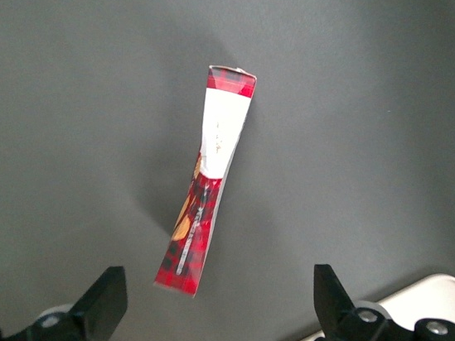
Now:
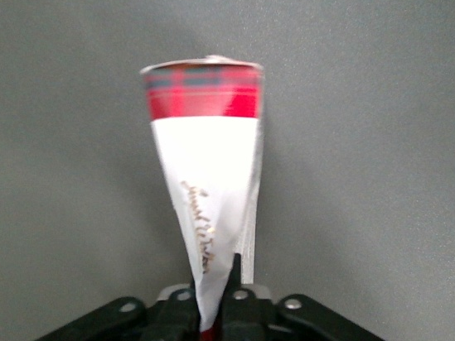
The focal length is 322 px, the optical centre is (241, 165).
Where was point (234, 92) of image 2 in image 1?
[244, 85]
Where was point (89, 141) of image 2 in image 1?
[147, 94]
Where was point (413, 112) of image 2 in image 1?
[334, 114]
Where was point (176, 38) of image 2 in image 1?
[212, 45]
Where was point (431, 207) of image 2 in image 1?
[334, 167]
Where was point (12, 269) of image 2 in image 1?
[81, 163]
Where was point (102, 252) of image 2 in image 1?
[141, 162]
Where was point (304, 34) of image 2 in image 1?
[283, 58]
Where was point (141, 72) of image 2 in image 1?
[187, 60]
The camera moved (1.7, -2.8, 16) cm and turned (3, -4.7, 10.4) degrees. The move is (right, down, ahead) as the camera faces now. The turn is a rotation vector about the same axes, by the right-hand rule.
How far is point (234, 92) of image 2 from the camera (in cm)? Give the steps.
In image 1: (244, 85)
Lens distortion: small
Corrected for the turn = (244, 85) rotated by (-3, 4.7, -10.4) degrees = (257, 101)
Disparity in x = 257 - 234 = 23 px
Pixels from centre = 257 - 241 = 16 px
Depth = (focal length * move right - pixels from centre * move ahead) / disparity = (322 * 1.7 - 16 * 16) / 23 = (547.4 - 256) / 23 = 291.4 / 23 = 12.7 cm
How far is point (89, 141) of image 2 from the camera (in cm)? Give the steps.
In image 1: (147, 94)
Lens distortion: small
Corrected for the turn = (147, 94) rotated by (-3, 4.7, -10.4) degrees = (166, 128)
Disparity in x = 166 - 89 = 77 px
Pixels from centre = 166 - 241 = -75 px
Depth = (focal length * move right - pixels from centre * move ahead) / disparity = (322 * 1.7 - (-75) * 16) / 77 = (547.4 - (-1200)) / 77 = 1747.4 / 77 = 22.7 cm
